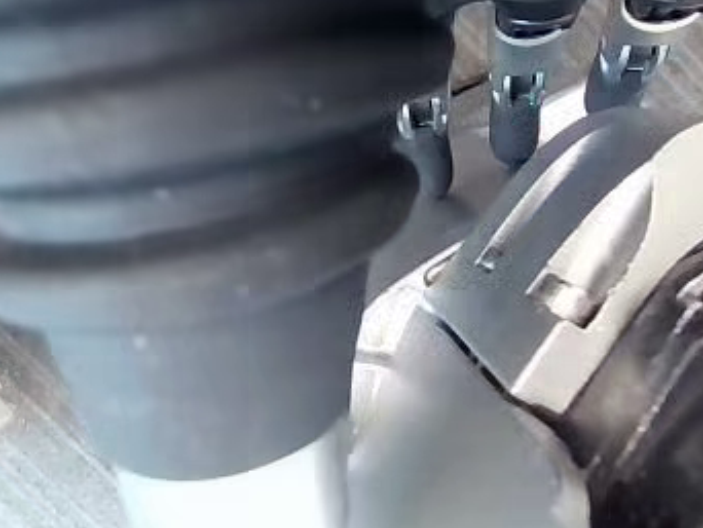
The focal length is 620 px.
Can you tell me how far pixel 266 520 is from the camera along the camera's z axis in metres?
0.073

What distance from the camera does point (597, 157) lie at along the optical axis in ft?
0.492

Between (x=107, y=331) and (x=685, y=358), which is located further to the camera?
(x=685, y=358)

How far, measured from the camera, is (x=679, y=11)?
0.145 meters

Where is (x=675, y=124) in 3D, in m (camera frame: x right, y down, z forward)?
(0.079, -0.034, 0.150)

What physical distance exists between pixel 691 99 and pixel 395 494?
1.788 feet

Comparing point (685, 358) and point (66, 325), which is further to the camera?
point (685, 358)

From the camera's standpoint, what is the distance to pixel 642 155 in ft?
0.477

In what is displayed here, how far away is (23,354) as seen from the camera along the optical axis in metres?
0.621

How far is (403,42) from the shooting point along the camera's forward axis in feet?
0.195

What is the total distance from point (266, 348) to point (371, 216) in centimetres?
1.7

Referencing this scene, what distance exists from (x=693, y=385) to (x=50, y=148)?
0.418ft

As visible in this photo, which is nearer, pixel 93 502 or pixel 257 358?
pixel 257 358

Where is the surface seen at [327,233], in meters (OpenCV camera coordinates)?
(-0.002, -0.003, 0.061)

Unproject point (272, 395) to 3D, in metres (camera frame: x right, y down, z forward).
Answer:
(-0.008, 0.014, 0.066)

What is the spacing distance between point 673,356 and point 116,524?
0.657 m

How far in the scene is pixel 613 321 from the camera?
15.9cm

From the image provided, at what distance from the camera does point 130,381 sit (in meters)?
0.063

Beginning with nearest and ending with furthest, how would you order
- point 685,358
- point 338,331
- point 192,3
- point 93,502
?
point 192,3
point 338,331
point 685,358
point 93,502

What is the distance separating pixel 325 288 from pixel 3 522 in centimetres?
75.1

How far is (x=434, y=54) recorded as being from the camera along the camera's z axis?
0.210 ft

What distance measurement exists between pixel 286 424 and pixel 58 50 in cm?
4.3

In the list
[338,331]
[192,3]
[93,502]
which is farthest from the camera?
[93,502]
